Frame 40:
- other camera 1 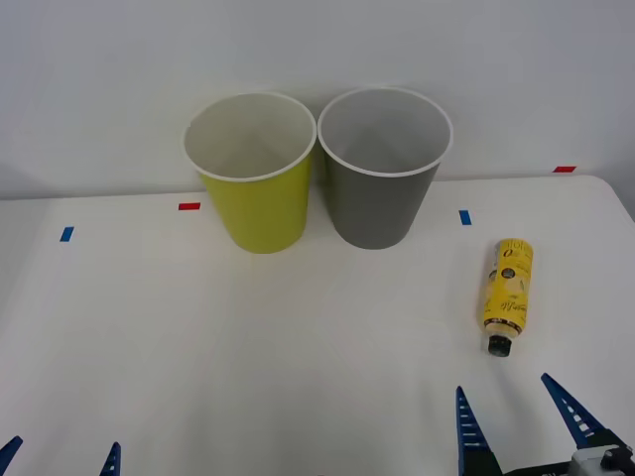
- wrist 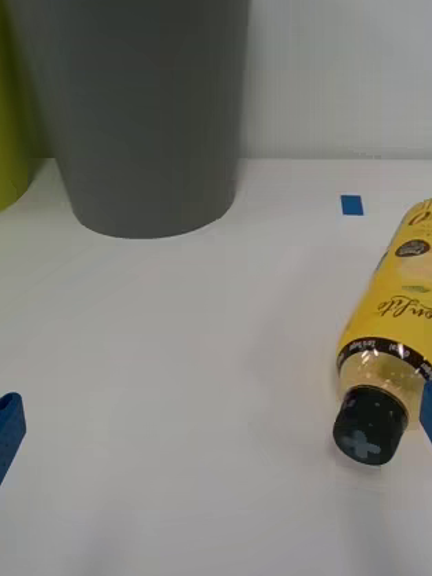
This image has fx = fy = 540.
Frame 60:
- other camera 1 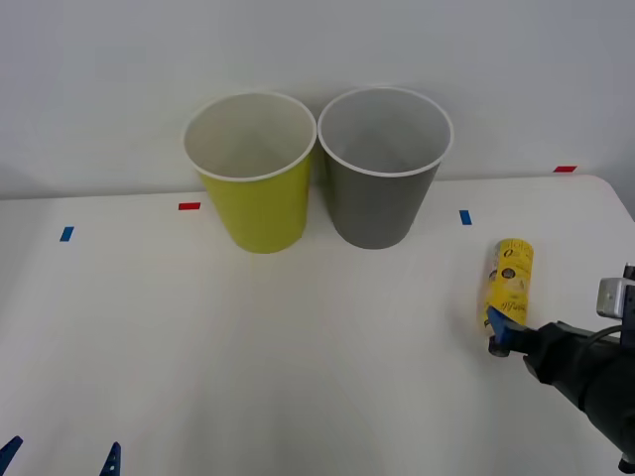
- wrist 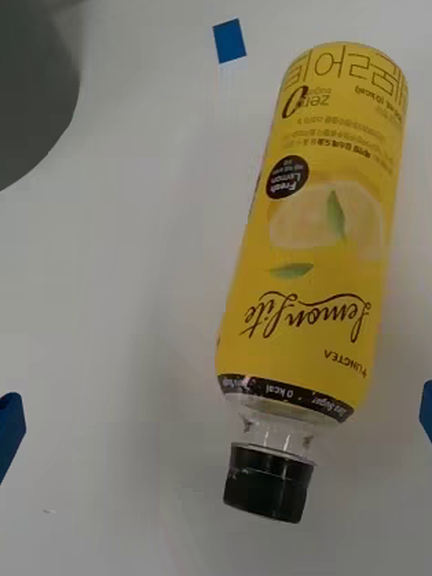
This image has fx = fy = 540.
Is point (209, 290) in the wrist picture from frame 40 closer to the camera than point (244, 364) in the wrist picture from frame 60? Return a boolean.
False
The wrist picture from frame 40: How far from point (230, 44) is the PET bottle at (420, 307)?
About 9.4 inches.
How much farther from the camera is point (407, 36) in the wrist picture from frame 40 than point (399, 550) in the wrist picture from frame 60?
11.0 inches.
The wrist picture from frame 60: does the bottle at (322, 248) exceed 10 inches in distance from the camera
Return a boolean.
False
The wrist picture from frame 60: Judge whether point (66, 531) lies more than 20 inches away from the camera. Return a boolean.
False
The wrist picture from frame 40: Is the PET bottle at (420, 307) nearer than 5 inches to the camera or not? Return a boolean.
False
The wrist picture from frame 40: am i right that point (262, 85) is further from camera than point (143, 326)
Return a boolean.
True
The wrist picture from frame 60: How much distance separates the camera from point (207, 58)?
About 13.8 inches.
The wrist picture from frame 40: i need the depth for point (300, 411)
About 12.3 inches.
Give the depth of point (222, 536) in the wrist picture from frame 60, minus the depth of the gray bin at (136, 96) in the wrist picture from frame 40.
-5.4 inches.
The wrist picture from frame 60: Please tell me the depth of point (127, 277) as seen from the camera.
About 11.8 inches.
